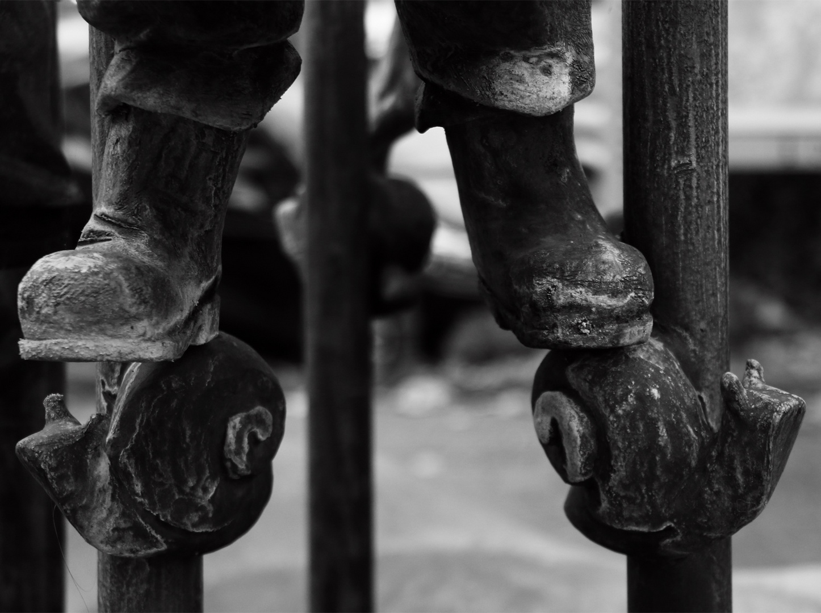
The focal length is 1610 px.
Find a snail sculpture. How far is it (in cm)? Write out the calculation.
Location: (658, 447)
Opposite edges: (533, 415), (779, 477)
Apparent span = √((779 − 533)² + (477 − 415)²) = 254 px
Real span ≈ 7.4 cm
Distance = focal length × real span ÷ apparent span = 1610 × 7.4 ÷ 254 = 46.9 cm
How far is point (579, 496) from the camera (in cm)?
48.9
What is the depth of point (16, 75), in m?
0.542
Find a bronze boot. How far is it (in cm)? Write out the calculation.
Location: (539, 230)
Opposite edges: (428, 84), (611, 345)
Apparent span = √((611 − 428)² + (345 − 84)²) = 319 px
Real span ≈ 9.5 cm
Distance = focal length × real span ÷ apparent span = 1610 × 9.5 ÷ 319 = 47.9 cm
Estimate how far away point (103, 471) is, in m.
0.467
